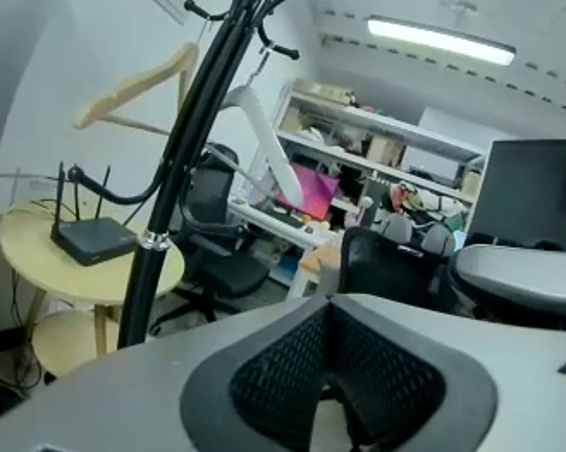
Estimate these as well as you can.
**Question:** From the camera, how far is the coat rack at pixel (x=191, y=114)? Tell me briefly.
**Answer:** Close to 0.35 m.

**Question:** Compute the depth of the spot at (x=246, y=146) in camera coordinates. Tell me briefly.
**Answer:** Approximately 2.28 m.

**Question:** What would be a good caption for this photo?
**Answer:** A tilted view of a cluttered workroom with a coat stand, office chairs and packed shelves.

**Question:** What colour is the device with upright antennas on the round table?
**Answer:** Black

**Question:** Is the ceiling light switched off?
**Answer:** No, the ceiling light is on.

